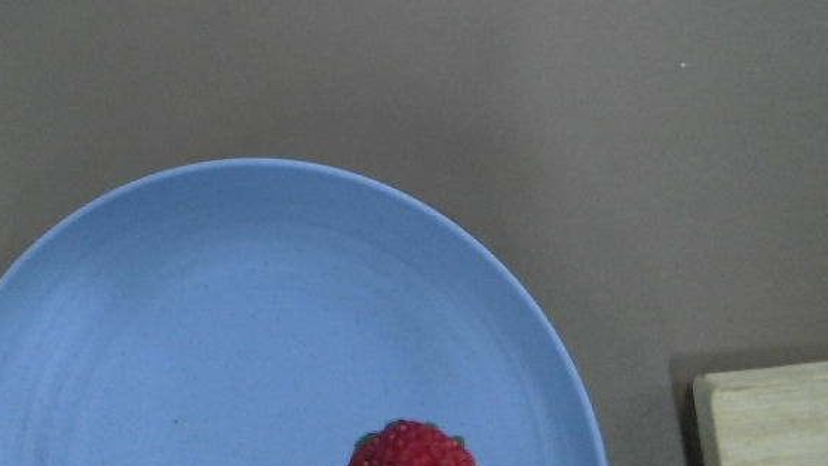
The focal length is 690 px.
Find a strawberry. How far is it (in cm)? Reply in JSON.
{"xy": [410, 460], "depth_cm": 14.6}
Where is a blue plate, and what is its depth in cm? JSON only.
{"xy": [202, 336], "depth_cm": 25.2}
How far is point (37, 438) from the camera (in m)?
0.247
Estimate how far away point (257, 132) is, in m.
0.260
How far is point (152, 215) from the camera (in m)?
0.241
